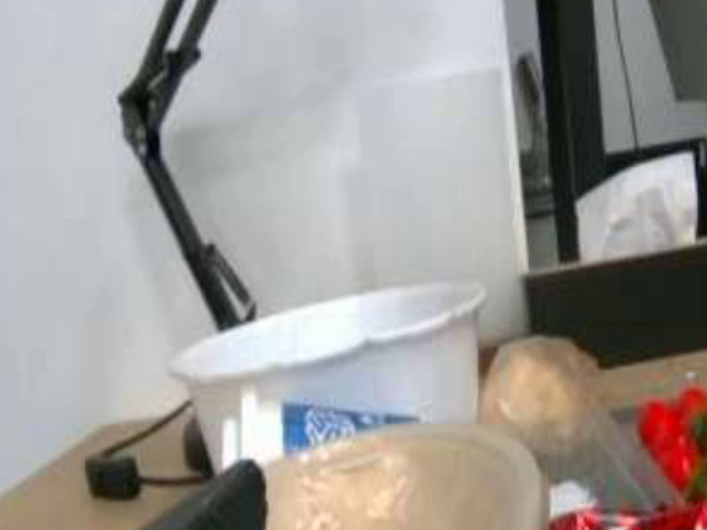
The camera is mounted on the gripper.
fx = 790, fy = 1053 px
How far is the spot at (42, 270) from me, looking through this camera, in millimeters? About 952 mm.
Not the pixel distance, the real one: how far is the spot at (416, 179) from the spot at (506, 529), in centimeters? 54.3 cm
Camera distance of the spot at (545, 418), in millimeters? Its depth is about 529 mm.
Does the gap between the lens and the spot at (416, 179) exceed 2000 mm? no
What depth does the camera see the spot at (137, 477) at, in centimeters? About 68.5 cm.
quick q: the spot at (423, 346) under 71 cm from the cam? yes
